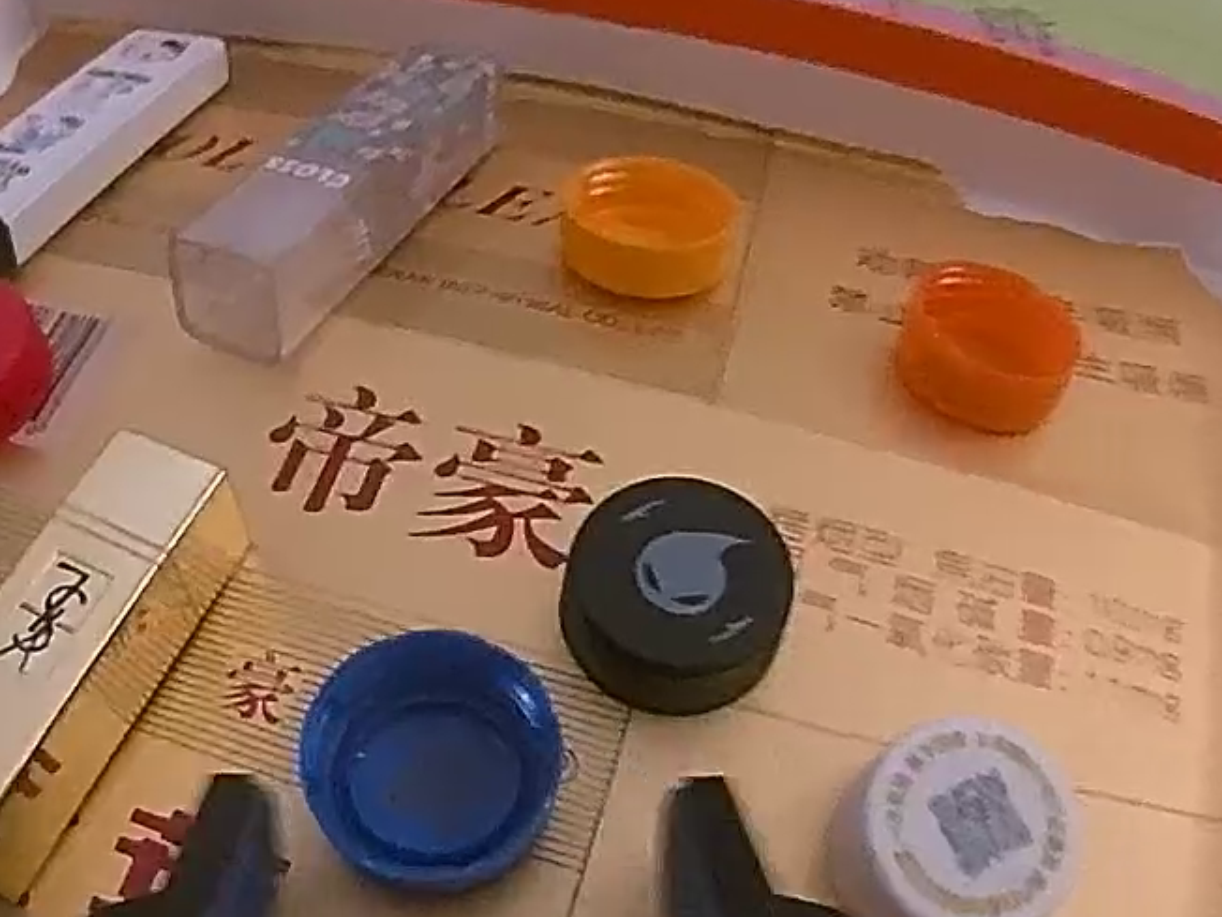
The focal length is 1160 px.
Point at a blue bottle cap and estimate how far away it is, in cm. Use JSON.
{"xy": [430, 749], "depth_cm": 13.6}
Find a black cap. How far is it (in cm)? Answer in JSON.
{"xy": [681, 571], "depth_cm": 14.3}
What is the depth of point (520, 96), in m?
0.230
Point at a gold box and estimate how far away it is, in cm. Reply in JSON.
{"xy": [45, 681], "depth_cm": 12.9}
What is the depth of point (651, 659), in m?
0.137
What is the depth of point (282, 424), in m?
0.171
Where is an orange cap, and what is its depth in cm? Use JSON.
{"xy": [992, 351], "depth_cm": 17.6}
